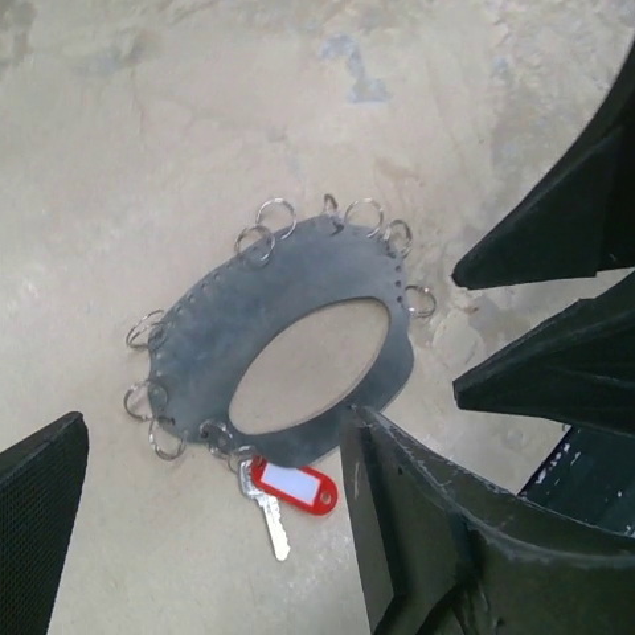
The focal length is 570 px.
**Question:** How far should the hand move laterally to line up with the red-tagged key near column 299, row 486? In cm, please.
**Answer:** 3.3 centimeters to the right

**Question:** Check the distance from my fingertips to the silver key near column 269, row 503. In cm, please.
**Answer:** 16.6 centimeters

**Question:** Determine the axial distance between the fingertips and the red-tagged key near column 299, row 486. In cm, please.
**Answer:** 5.5 centimeters

